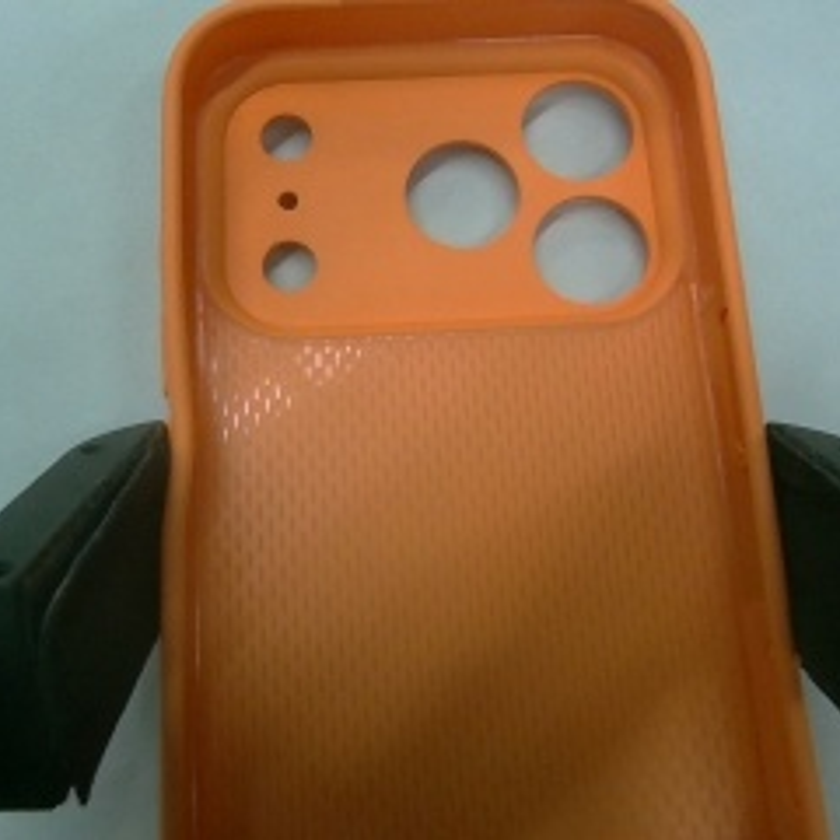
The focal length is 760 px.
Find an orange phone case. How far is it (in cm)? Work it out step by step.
Position in the image: (477, 656)
Opposite edges: (173, 420), (761, 420)
Size in pixels = 761 − 173 = 588 px
Physical size ≈ 6.7 cm
Depth = focal length × physical size / size in pixels = 760 × 6.7 / 588 = 8.7 cm
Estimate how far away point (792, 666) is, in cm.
8.4
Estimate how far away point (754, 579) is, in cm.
8.7
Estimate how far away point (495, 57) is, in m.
0.101
